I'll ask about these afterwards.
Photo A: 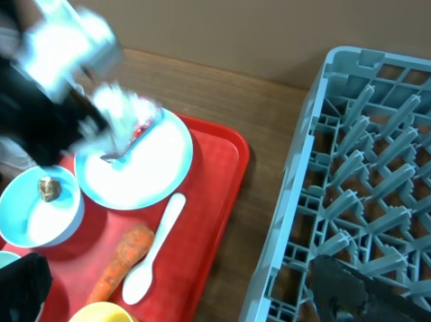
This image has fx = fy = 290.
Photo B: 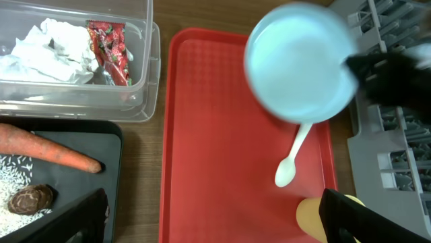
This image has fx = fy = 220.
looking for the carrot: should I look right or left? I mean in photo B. left
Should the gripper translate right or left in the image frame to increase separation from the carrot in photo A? right
